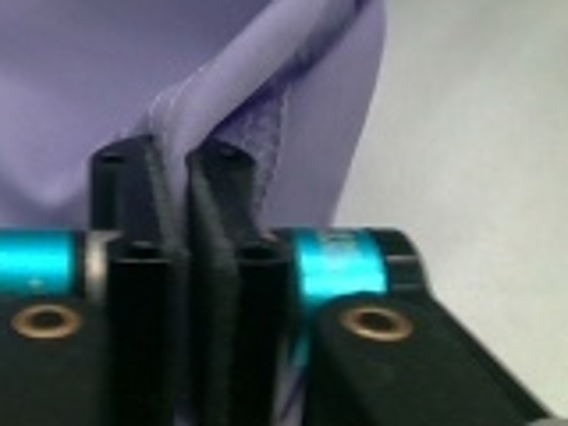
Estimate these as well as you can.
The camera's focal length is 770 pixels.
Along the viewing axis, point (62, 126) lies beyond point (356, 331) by 0.037 m.
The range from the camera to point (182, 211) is 0.097 m.
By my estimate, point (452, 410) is 0.066 m from the camera.
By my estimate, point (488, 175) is 0.140 m from the camera.
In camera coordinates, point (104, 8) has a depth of 0.125 m.
